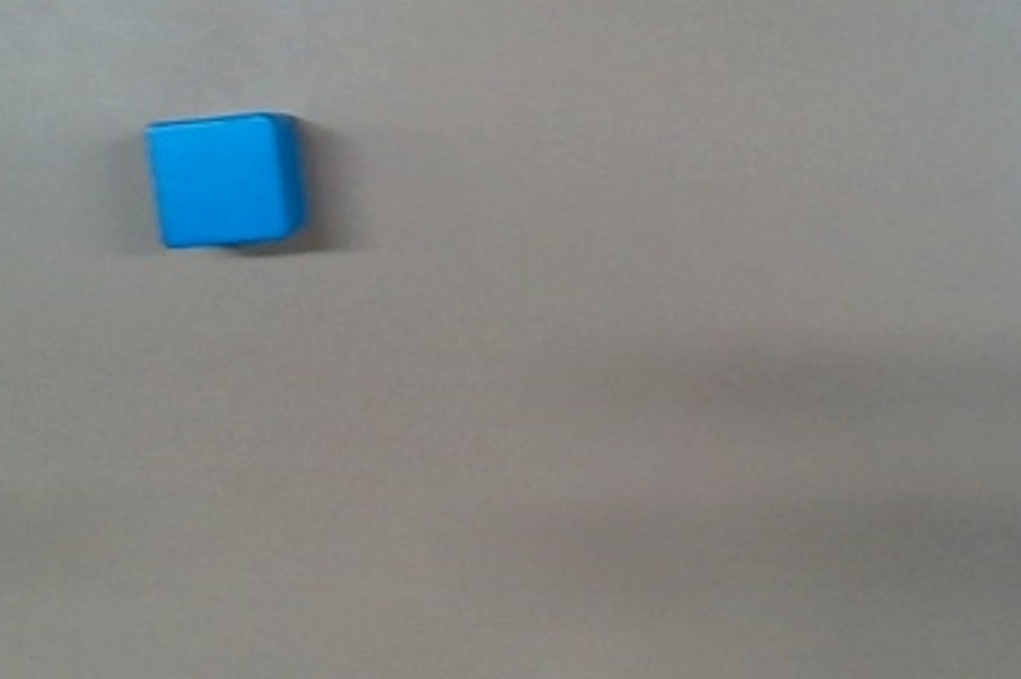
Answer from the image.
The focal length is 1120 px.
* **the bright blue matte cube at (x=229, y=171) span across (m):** 0.056
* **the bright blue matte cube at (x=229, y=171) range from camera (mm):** 435
